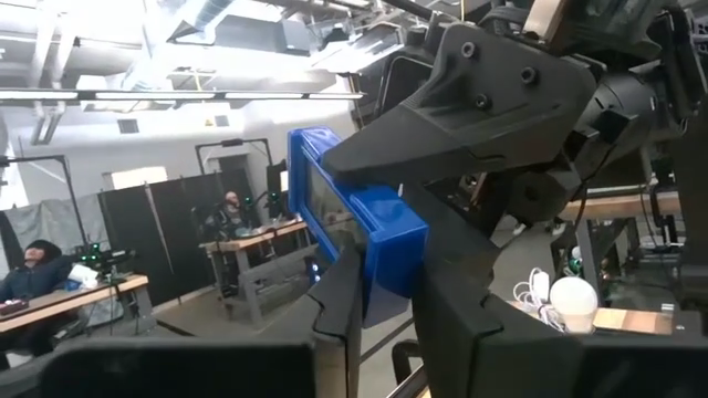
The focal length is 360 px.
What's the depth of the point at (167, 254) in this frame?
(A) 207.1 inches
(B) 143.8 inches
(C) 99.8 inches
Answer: (B)
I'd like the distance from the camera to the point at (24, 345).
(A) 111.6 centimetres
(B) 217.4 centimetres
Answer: (B)
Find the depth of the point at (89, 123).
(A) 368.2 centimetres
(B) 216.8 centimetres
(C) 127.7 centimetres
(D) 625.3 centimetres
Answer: (A)
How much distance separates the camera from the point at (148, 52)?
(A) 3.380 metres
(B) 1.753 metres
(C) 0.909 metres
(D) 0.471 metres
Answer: (A)
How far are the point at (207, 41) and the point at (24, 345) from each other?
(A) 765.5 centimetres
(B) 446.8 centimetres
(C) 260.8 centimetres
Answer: (C)
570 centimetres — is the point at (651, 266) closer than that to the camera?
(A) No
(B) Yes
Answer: (B)
